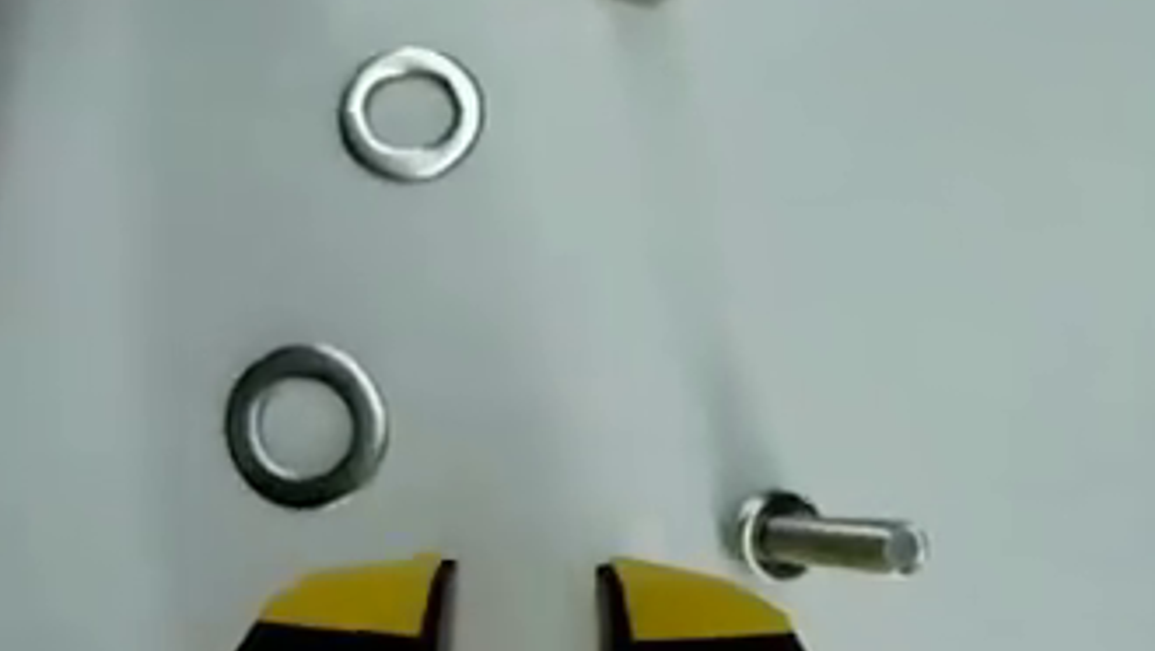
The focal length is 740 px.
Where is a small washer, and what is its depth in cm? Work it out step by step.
Location: (393, 162)
Opposite edges: (341, 113), (481, 113)
Apparent size = 481 - 341 = 140 px
Physical size ~ 3.4 cm
Depth = focal length * physical size / apparent size = 740 * 3.4 / 140 = 18.0 cm
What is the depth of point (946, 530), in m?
0.152
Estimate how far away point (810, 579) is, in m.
0.147
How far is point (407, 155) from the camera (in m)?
0.174
